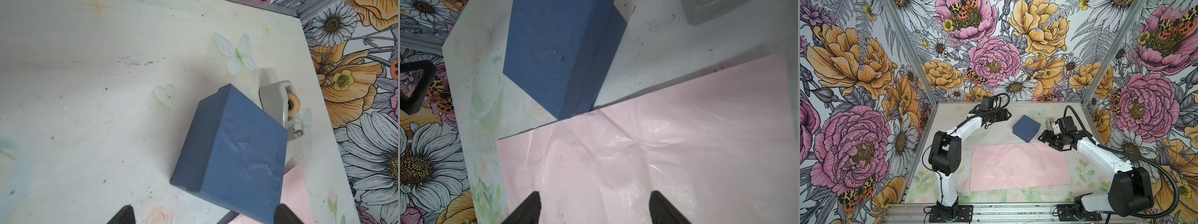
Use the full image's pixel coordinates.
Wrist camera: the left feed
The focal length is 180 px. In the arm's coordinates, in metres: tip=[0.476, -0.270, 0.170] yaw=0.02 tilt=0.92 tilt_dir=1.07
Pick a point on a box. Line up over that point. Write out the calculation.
Box: at (233, 152)
Where the gripper would land: (131, 192)
Gap right in the image ~ 0.095 m
Gap up in the image ~ 0.042 m
Image right, in the arm's axes = (cos(yaw), sin(yaw)) = (cos(0.02), sin(0.02)) = (1.000, 0.020)
Image up, in the arm's axes = (-sin(yaw), cos(yaw)) = (-0.020, 1.000)
Move = gap right * image right + gap up * image up = 0.095 * (1.000, 0.020) + 0.042 * (-0.020, 1.000) = (0.094, 0.044) m
Target = tip + move = (0.476, -0.270) + (0.094, 0.044) = (0.570, -0.226) m
Distance to move = sqrt(0.094**2 + 0.044**2) = 0.104 m
Lined up before moving (within 0.02 m)? 0.104 >= 0.02, so no
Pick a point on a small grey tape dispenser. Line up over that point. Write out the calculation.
Small grey tape dispenser: at (278, 104)
Where the gripper would land: (131, 192)
Gap right in the image ~ 0.253 m
Gap up in the image ~ 0.140 m
Image right, in the arm's axes = (cos(yaw), sin(yaw)) = (cos(0.02), sin(0.02)) = (1.000, 0.020)
Image up, in the arm's axes = (-sin(yaw), cos(yaw)) = (-0.020, 1.000)
Move = gap right * image right + gap up * image up = 0.253 * (1.000, 0.020) + 0.140 * (-0.020, 1.000) = (0.250, 0.145) m
Target = tip + move = (0.476, -0.270) + (0.250, 0.145) = (0.726, -0.125) m
Distance to move = sqrt(0.250**2 + 0.145**2) = 0.289 m
Lined up before moving (within 0.02 m)? 0.289 >= 0.02, so no
